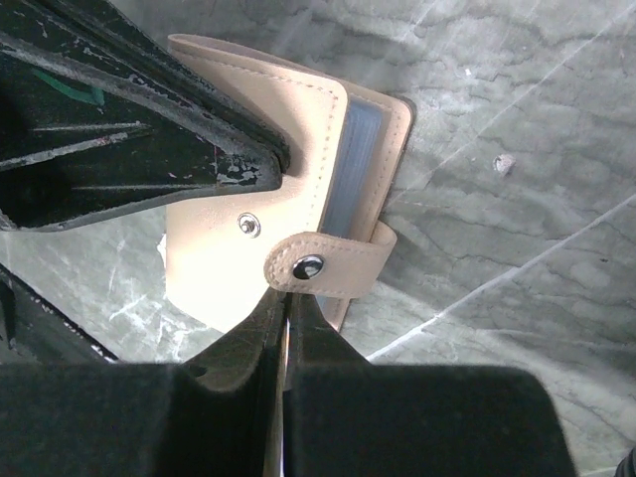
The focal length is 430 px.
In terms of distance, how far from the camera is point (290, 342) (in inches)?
3.61

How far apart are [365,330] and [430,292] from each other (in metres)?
0.035

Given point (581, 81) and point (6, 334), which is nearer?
point (581, 81)

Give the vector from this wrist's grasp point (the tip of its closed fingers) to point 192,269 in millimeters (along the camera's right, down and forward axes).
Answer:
(-40, -6, 17)

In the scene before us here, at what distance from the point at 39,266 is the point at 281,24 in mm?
249

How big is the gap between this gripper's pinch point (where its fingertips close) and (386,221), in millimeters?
40

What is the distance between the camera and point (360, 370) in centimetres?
3.3

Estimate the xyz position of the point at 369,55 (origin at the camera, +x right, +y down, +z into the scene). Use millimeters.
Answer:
(15, -55, 130)

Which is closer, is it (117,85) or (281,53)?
(117,85)

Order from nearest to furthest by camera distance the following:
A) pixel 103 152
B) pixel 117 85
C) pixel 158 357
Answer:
pixel 117 85, pixel 103 152, pixel 158 357

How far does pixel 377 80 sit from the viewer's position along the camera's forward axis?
132 mm

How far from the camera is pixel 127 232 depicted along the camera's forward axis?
0.225 meters

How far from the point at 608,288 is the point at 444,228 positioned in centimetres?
4.9

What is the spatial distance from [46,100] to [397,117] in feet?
0.315

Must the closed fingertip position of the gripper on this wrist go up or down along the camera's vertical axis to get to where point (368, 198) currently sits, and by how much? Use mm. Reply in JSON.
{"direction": "up", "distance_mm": 31}

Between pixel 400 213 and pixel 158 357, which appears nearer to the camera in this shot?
pixel 400 213

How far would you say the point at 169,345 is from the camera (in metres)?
0.249

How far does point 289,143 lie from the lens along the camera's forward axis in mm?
122

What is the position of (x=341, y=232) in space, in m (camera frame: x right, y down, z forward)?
(0.008, -0.002, 0.141)

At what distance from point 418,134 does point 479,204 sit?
0.093ft

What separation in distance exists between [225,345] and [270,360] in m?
0.012

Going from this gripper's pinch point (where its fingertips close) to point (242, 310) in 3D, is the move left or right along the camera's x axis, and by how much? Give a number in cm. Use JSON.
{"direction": "left", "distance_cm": 1.9}

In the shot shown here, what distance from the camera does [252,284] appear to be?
0.152 metres

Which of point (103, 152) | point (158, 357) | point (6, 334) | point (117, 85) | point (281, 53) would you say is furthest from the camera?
point (6, 334)

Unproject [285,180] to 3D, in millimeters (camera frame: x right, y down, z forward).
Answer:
(-10, -17, 127)

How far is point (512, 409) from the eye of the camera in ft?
0.103

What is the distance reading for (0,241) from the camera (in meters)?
0.303
